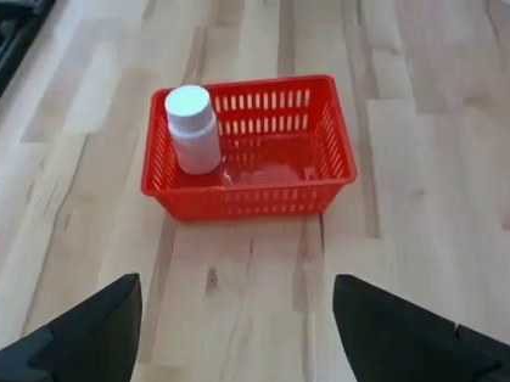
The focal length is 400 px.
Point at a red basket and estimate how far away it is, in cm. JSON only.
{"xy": [285, 170], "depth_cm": 35.2}
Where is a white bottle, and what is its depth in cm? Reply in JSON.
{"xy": [192, 123], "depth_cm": 30.5}
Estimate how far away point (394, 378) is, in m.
0.078
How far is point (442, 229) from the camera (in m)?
0.306
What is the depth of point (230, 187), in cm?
28.4
